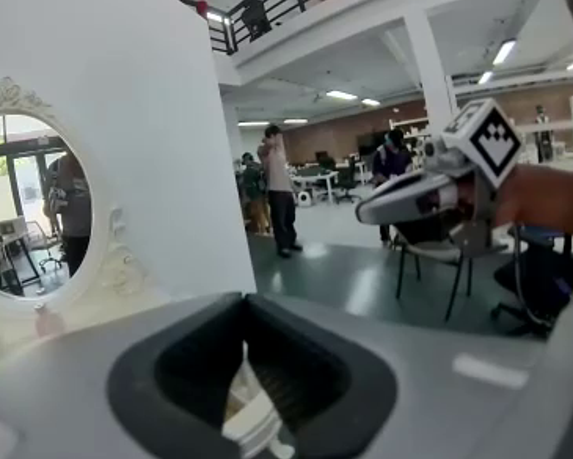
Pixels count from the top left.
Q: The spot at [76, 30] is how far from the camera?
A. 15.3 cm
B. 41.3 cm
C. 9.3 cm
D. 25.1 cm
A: B
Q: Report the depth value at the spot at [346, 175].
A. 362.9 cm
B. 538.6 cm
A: B
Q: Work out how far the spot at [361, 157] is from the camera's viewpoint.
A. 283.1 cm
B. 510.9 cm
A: B
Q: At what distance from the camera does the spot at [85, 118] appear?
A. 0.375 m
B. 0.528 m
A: B
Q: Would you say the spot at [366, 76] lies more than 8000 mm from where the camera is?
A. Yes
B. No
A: B
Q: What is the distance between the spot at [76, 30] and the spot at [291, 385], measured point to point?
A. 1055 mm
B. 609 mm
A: A
